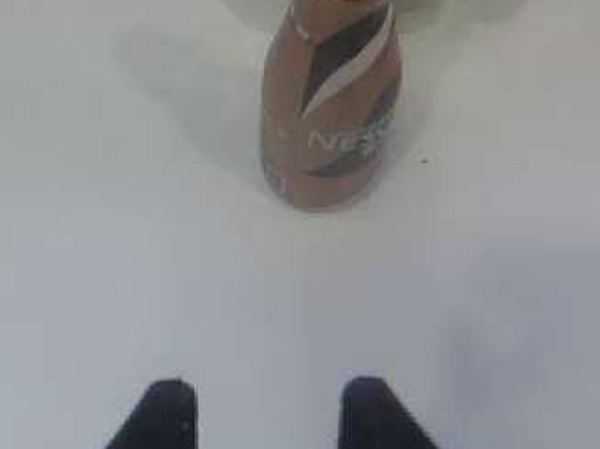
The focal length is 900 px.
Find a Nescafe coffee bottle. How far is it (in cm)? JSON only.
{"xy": [333, 66], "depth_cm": 34.0}
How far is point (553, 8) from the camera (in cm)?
49.3
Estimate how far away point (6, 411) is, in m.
0.373
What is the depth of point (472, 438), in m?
0.369
